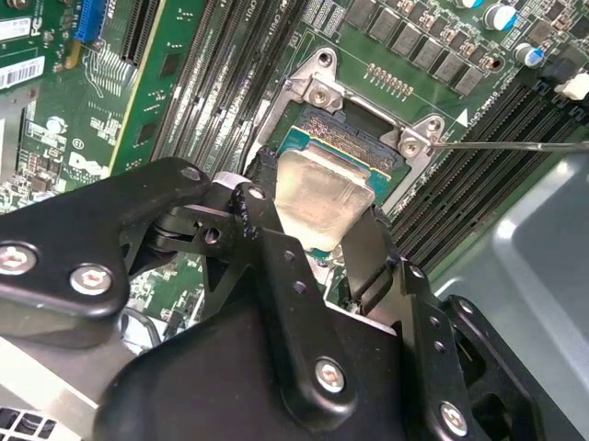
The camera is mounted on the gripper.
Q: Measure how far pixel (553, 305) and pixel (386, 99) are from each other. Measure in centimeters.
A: 10.9 cm
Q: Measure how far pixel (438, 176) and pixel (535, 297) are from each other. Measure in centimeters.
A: 6.7 cm
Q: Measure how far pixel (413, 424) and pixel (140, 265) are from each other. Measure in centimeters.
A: 7.1 cm
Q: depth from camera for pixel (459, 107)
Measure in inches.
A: 6.1 in
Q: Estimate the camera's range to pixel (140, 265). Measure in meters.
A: 0.092 m
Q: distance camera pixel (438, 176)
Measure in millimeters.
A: 173 mm
